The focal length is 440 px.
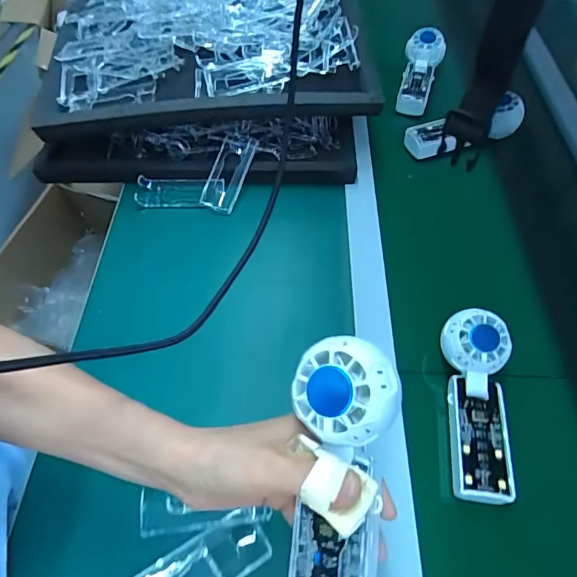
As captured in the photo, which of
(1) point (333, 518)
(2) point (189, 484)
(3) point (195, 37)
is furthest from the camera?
(3) point (195, 37)

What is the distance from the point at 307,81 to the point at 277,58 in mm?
45

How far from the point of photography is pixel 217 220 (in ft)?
1.839

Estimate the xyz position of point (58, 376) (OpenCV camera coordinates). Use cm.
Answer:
(-14.6, 5.6, 27.8)

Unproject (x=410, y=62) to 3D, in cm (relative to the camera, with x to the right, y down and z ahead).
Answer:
(19.7, -36.5, 70.8)

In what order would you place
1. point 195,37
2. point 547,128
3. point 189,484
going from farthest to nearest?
point 547,128, point 195,37, point 189,484

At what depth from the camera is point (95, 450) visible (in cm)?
27.1

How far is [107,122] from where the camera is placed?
53.6 cm

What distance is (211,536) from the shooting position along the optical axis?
0.353m

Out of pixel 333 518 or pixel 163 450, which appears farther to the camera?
pixel 163 450

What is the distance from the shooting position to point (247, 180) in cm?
57.8

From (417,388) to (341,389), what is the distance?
246 millimetres

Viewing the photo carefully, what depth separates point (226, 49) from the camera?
0.562 meters

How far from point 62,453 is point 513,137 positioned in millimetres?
679

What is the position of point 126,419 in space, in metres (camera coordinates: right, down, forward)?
(-0.098, 0.079, 0.265)

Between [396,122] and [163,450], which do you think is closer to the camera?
[163,450]

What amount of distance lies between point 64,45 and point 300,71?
336mm

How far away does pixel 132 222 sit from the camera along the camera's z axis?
579mm

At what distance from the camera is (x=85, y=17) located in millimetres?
649

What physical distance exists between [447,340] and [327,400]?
0.229 meters

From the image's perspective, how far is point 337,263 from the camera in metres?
0.590

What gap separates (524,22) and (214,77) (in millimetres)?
411

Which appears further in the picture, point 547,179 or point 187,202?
point 547,179
